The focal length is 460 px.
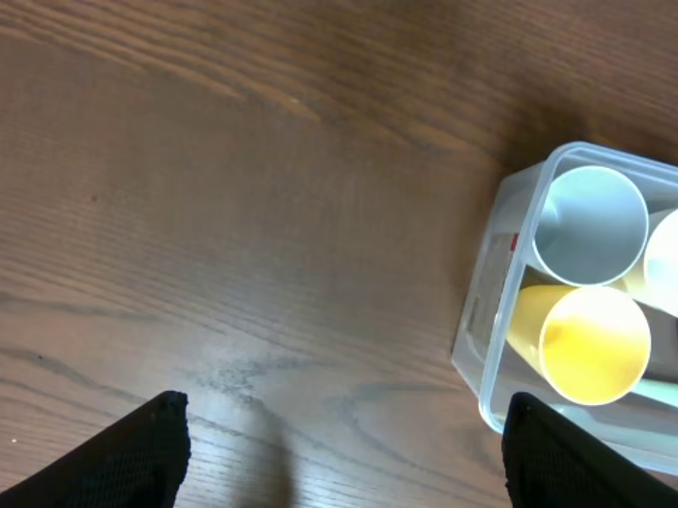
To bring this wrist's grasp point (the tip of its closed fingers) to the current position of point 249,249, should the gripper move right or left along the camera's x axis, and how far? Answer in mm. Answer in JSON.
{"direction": "left", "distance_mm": 69}

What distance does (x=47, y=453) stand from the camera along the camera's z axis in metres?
0.358

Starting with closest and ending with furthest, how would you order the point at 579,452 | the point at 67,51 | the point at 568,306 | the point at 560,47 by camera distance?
1. the point at 579,452
2. the point at 568,306
3. the point at 67,51
4. the point at 560,47

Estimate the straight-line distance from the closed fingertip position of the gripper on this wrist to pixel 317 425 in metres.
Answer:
0.297

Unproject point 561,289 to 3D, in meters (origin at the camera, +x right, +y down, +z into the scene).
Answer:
(0.146, 0.024, 0.299)

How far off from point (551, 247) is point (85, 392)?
38.1cm

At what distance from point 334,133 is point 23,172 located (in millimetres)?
236

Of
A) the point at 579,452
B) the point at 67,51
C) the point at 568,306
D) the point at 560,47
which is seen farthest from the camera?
the point at 560,47

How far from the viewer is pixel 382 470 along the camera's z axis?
0.379 m

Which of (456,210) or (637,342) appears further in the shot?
(456,210)

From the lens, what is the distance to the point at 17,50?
0.336 meters

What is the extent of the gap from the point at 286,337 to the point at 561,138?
0.274 meters

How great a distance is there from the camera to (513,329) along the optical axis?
32.9cm

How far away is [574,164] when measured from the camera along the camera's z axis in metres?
0.284

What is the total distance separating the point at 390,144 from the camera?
361mm

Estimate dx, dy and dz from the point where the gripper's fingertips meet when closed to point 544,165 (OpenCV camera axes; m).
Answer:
(0.126, -0.088, 0.183)

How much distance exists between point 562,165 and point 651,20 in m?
0.197

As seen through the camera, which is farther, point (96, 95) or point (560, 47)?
point (560, 47)

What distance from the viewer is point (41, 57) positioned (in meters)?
0.338

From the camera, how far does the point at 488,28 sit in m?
0.359

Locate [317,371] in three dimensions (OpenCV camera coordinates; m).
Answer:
(-0.018, 0.095, 0.369)

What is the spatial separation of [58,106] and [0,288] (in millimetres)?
145

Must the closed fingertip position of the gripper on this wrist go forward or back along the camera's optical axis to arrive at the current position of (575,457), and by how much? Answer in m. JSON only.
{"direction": "back", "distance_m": 0.028}

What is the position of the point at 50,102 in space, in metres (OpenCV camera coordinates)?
(-0.216, -0.114, 0.340)

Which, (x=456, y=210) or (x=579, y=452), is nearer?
(x=579, y=452)

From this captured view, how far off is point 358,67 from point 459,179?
0.119 meters

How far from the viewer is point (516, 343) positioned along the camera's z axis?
32.8 cm
